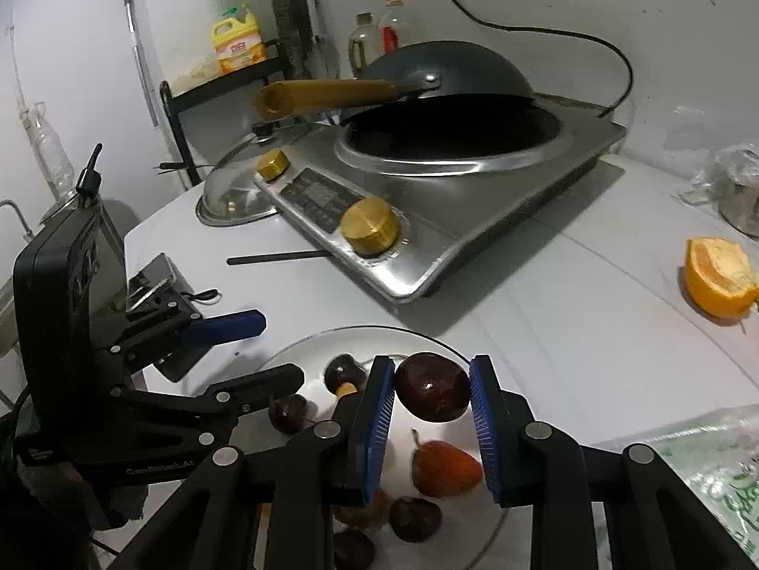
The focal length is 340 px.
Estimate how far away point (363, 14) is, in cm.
58.9
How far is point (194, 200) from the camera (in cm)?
55.1
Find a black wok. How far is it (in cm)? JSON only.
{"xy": [441, 77], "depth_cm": 36.2}
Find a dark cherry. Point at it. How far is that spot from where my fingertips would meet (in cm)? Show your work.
Where the fingertips would meet: at (433, 369), depth ≈ 12.9 cm
Dark cherry: at (431, 386), depth ≈ 10.8 cm
Forward = object depth − fingertip depth = 10.8 − 12.9 = -2.1 cm
Right of the fingertips ≈ -0.1 cm
Down from the fingertips ≈ 0.0 cm
Straight-line distance = √(forward² + right² + down²) = √((-2.1)² + (-0.1)² + 0.0²) = 2.1 cm
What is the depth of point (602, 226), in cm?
35.2
